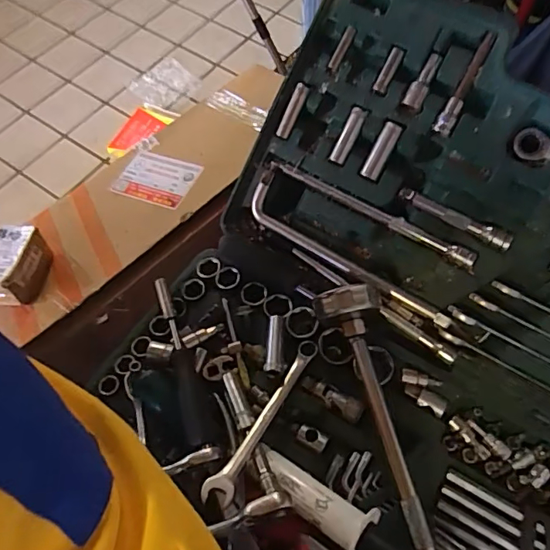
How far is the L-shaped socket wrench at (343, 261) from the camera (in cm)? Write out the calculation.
Opposite edges: (260, 175), (445, 328)
True size across the line of sight: about 26.7 cm
Apparent size = sqrt((445 - 260)^2 + (328 - 175)^2) = 240 px
Focal length: about 500 px
Depth = focal length * true size / apparent size = 500 * 26.7 / 240 = 55.6 cm
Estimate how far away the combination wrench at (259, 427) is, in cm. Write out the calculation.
Opposite edges: (310, 343), (219, 503)
True size across the line of sight: about 17.0 cm
Apparent size = sqrt((310 - 219)^2 + (503 - 343)^2) = 184 px
Depth = focal length * true size / apparent size = 500 * 17.0 / 184 = 46.2 cm
